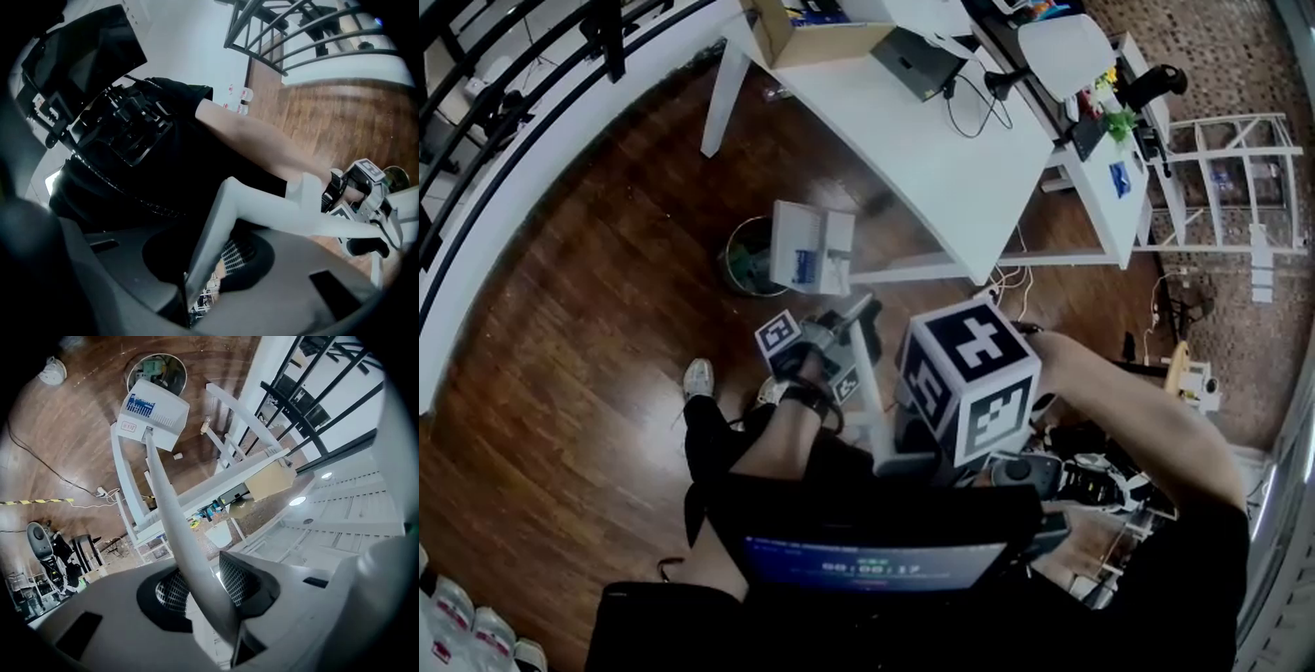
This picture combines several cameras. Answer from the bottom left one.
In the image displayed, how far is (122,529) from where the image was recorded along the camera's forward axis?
226.6 cm

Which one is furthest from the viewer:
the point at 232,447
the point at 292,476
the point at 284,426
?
the point at 284,426

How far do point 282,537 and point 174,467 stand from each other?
13.242 ft

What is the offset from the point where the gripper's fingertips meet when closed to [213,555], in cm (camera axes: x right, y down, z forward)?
(16.3, 207.2, 363.0)

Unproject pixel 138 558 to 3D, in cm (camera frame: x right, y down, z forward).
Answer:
(-301.2, 236.4, 334.8)

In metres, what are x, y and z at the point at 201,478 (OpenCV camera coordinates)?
(-0.199, -0.590, 2.354)

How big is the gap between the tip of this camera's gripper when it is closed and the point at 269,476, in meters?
0.449

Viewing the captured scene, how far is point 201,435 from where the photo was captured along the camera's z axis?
1011 millimetres

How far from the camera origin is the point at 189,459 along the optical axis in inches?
52.86

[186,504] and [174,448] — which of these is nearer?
[186,504]

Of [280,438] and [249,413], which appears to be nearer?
[249,413]

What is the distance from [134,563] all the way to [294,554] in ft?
19.452

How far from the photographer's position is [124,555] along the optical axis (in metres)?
3.264

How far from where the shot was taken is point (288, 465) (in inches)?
16.28

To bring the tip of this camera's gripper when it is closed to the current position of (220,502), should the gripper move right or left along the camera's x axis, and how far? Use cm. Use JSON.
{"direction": "right", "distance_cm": 6.2}

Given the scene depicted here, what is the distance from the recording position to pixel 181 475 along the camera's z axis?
5.371 feet

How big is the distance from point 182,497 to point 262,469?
387 millimetres

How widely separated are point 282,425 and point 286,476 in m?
6.125

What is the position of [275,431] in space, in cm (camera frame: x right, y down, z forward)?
(321.5, -346.8, 364.5)

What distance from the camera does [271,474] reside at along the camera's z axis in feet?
1.335

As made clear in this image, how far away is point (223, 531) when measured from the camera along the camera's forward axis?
818 millimetres

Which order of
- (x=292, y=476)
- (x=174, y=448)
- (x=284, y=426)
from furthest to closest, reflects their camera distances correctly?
(x=284, y=426), (x=174, y=448), (x=292, y=476)

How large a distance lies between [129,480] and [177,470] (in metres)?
1.154

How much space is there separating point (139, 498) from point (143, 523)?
0.120 metres

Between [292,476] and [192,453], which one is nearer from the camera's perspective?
[292,476]

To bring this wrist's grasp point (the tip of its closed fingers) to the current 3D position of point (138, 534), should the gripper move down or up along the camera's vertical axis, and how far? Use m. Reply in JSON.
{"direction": "down", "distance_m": 0.068}

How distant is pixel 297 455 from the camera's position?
144.52 inches
